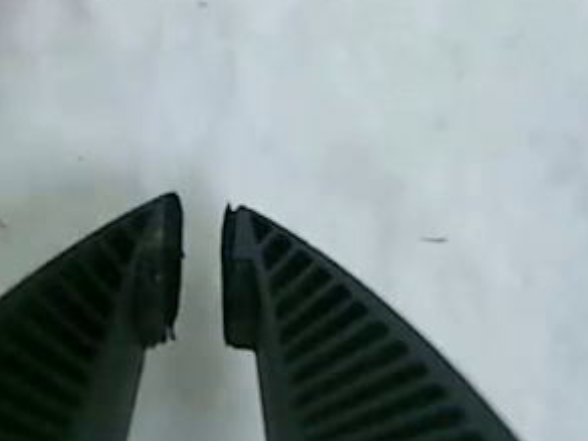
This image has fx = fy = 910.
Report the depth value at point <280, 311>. 0.118 meters
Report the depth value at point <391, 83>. 0.184 meters
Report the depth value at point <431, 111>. 0.183 meters
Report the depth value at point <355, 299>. 0.118 meters
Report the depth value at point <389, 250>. 0.181 meters
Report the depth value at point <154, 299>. 0.126 meters
